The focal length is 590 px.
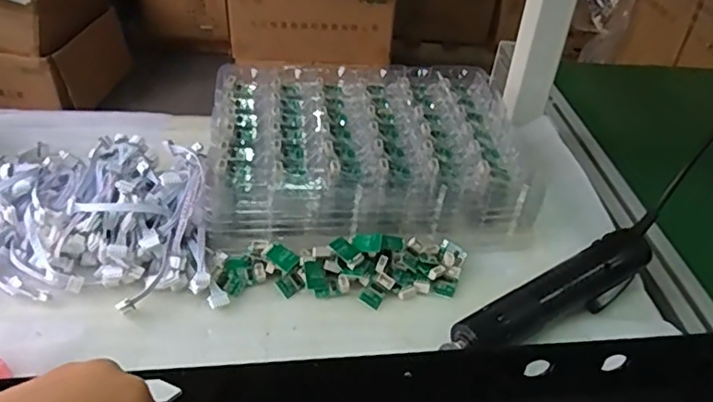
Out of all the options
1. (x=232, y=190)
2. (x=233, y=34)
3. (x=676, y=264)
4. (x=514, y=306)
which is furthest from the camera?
(x=233, y=34)

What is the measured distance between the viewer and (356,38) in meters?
2.141

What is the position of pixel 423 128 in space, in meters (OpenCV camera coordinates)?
(0.063, -0.068, 0.559)

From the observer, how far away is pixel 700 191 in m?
1.125

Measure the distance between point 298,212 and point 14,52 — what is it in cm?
199.4

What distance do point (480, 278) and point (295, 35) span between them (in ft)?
5.855

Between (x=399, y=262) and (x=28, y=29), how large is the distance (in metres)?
2.023

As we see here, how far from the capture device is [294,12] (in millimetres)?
2072

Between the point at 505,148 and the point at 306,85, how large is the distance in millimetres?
211

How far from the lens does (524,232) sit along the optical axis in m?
0.522

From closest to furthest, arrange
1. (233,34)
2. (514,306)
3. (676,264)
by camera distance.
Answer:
(514,306) → (676,264) → (233,34)

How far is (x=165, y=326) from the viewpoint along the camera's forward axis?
1.413 ft

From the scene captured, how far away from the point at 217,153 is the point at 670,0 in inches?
84.24

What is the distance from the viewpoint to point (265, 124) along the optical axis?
0.544 meters

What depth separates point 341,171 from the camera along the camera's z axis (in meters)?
0.502

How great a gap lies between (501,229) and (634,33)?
6.859 feet

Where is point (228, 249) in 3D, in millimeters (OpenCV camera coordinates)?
(-103, 39, 481)

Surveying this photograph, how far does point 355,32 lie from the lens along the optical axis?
7.010 ft

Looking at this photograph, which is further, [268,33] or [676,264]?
[268,33]

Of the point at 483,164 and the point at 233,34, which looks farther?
the point at 233,34

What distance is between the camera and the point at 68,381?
266 mm

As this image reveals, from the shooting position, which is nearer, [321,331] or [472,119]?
[321,331]

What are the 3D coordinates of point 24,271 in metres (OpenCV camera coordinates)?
(-0.257, 0.055, 0.461)
